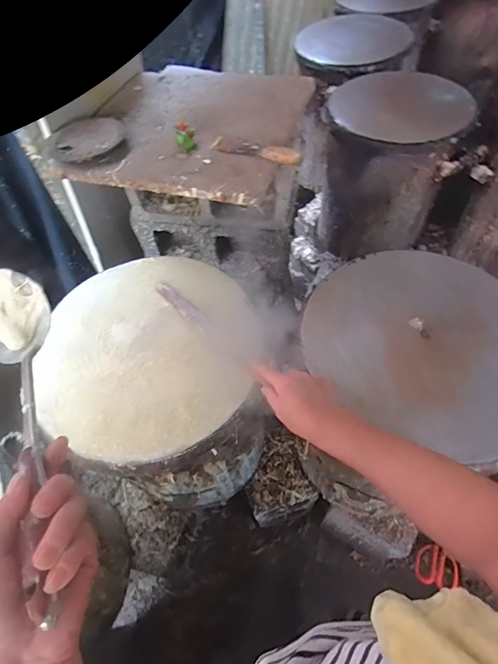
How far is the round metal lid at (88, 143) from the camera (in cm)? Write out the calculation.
Endpoints: (51, 149), (125, 130)
True span ≈ 14.7 cm
Span in the image = sqrt((125 - 51)^2 + (149 - 130)^2) = 76 px
Focal length ≈ 380 px
Depth = focal length * true span / span in the image = 380 * 14.7 / 76 = 73.5 cm
